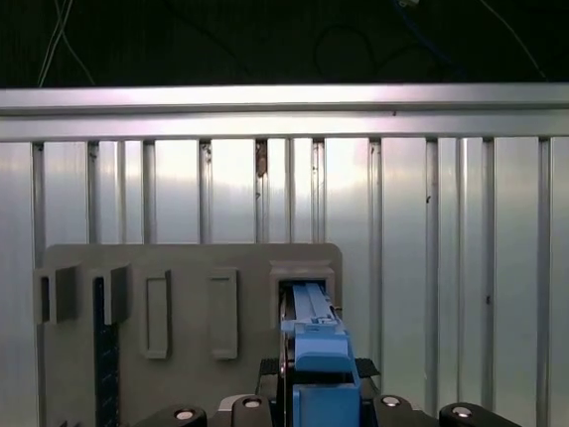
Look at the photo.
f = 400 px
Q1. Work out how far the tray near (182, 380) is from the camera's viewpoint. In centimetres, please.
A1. It's 27 cm away.

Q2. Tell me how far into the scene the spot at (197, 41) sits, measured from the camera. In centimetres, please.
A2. Looks like 113 cm.

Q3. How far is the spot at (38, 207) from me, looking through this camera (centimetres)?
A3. Roughly 28 cm from the viewpoint.

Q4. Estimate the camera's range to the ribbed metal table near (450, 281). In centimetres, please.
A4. I'd estimate 28 cm.

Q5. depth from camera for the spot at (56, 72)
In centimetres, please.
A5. 114 cm from the camera.

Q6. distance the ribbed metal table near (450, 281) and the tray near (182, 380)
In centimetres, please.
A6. 20 cm

